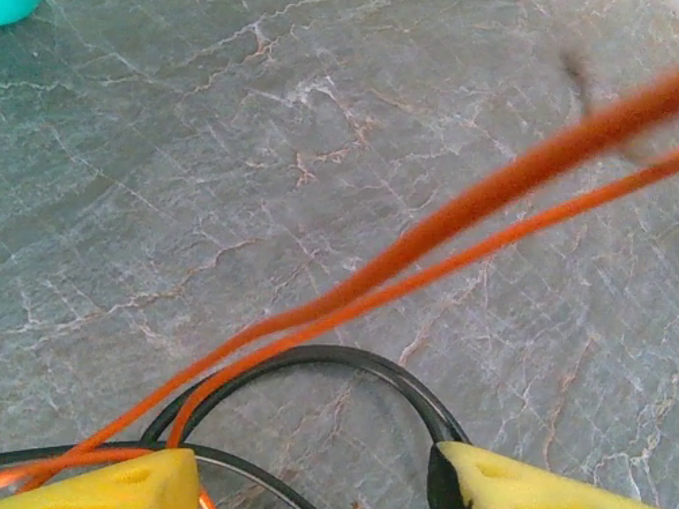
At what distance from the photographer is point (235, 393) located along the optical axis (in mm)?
131

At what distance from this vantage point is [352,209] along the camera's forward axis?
17.7 centimetres

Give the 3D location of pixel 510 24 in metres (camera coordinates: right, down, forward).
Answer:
(0.089, -0.119, 0.286)

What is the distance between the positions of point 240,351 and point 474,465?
72mm

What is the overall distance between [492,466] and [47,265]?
107mm

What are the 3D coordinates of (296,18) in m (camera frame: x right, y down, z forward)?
(-0.017, -0.092, 0.208)

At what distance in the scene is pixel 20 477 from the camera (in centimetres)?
10.1

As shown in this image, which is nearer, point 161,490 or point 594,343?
point 161,490

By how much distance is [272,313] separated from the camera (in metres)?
0.146

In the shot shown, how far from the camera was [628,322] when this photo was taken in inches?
8.63

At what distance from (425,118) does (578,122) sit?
0.101m

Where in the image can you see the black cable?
[324,358]

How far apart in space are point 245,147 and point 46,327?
0.081 m

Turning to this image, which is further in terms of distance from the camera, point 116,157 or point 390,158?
point 390,158

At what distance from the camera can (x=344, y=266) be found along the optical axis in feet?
0.541

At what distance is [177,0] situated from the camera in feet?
0.600

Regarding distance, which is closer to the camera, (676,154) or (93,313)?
(93,313)

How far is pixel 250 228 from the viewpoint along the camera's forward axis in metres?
0.155
